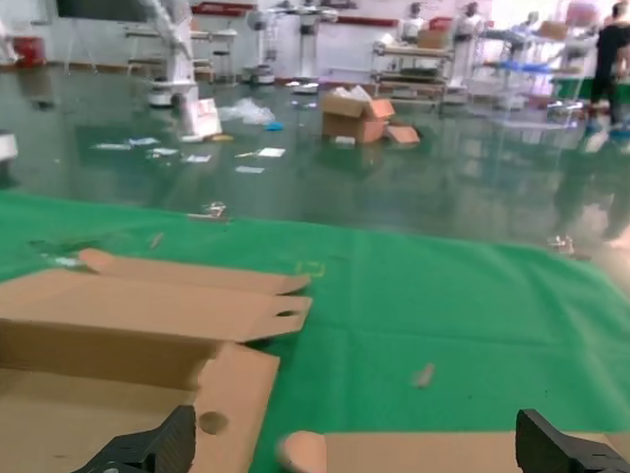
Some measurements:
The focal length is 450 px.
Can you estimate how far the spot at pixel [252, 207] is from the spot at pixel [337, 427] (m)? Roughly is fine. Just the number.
2.4
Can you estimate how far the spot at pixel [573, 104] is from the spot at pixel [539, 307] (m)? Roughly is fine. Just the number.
5.2
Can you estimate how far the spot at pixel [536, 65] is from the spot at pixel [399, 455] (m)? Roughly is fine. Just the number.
5.2
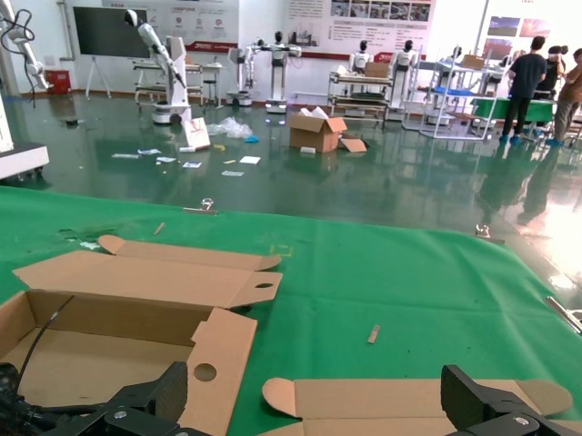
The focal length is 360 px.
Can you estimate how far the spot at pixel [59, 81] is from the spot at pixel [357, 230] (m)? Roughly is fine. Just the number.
6.7
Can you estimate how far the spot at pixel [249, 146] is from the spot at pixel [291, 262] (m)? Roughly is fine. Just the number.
3.7
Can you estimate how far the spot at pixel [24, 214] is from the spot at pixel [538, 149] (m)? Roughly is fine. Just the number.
5.6
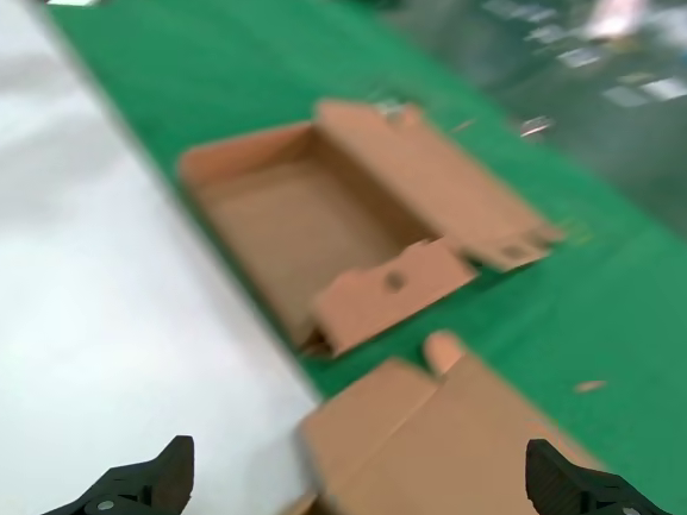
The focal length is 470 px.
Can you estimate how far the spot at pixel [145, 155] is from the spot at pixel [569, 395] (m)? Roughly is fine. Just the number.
0.5
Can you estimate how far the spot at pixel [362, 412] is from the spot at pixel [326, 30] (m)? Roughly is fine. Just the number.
0.7
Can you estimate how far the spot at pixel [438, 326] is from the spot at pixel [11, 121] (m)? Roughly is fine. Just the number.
0.5
